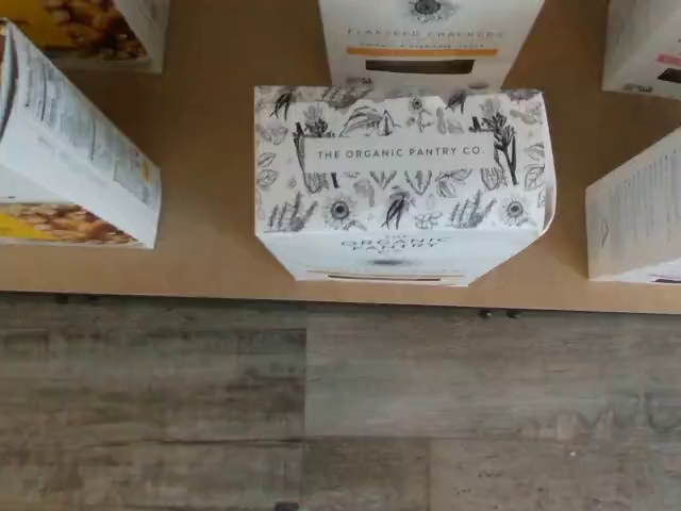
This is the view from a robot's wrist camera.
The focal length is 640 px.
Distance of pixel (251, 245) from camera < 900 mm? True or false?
true

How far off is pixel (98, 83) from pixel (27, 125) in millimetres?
about 210 mm

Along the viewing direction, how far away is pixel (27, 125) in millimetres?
about 267 mm

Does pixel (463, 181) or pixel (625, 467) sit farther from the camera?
pixel (625, 467)

